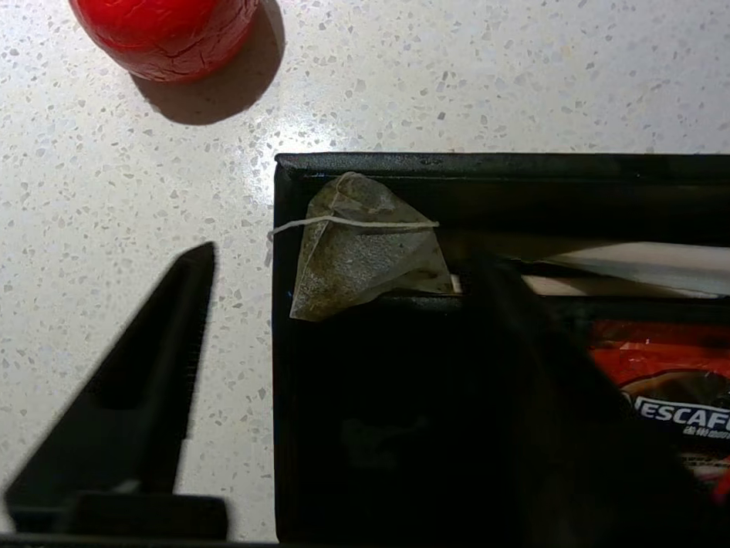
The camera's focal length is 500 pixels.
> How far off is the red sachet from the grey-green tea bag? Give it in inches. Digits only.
4.6
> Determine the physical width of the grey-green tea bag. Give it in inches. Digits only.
1.4
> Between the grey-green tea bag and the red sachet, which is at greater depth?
red sachet
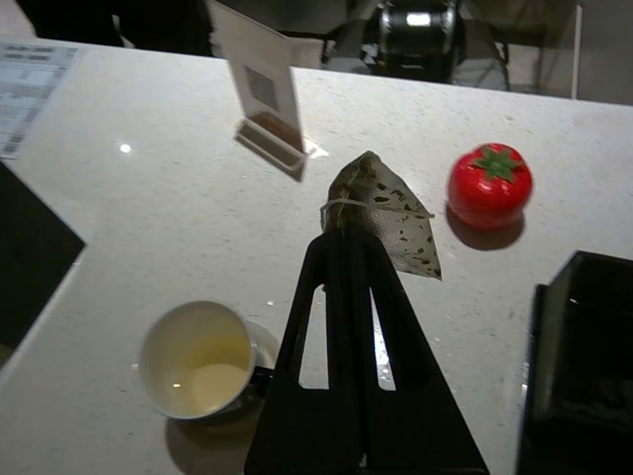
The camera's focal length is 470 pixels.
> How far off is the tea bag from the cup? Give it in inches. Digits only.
10.6
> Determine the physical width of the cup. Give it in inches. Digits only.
3.3
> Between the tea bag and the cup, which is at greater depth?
cup
